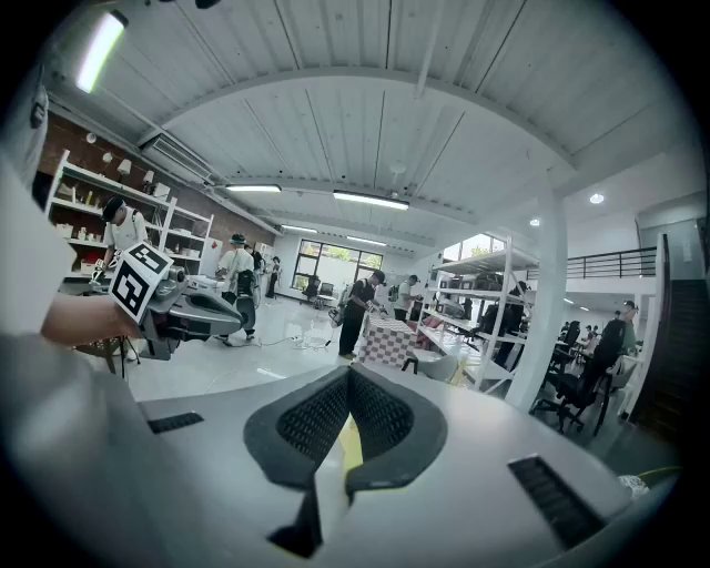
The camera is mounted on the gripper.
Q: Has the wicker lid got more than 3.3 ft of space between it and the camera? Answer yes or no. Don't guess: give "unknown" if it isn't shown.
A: unknown
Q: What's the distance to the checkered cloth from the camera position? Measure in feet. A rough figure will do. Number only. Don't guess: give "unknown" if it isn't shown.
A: 7
